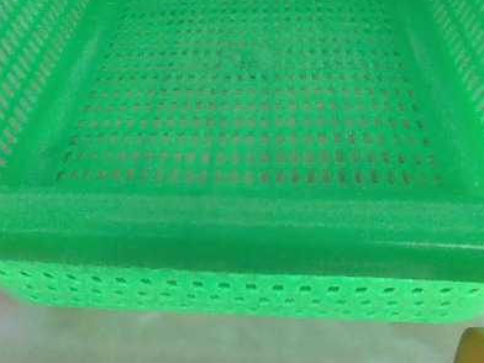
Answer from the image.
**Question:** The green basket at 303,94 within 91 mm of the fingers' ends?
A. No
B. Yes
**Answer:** A. No

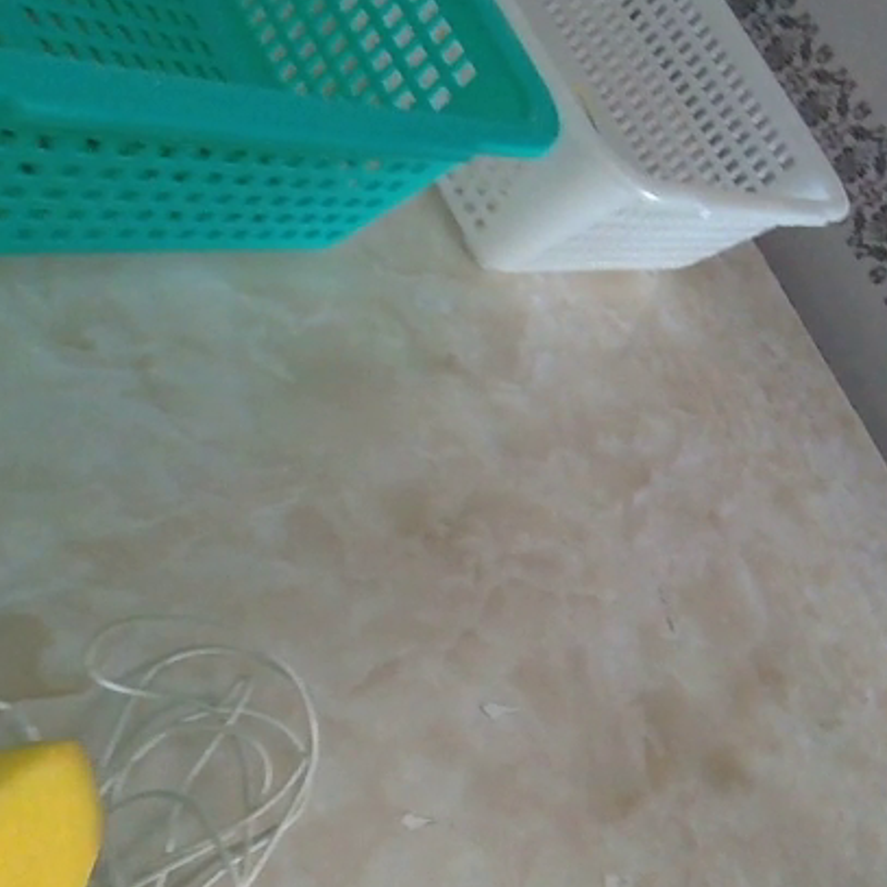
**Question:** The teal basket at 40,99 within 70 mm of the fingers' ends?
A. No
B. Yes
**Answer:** A. No

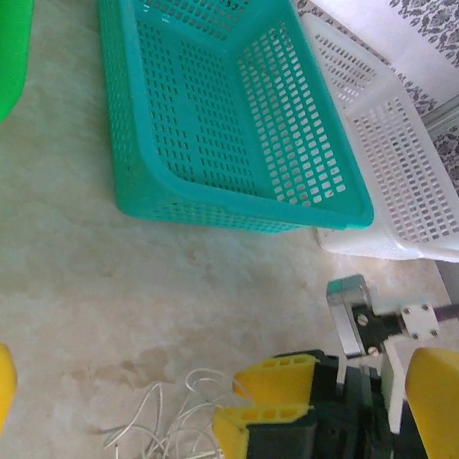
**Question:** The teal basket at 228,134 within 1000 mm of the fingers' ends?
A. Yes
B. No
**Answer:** A. Yes

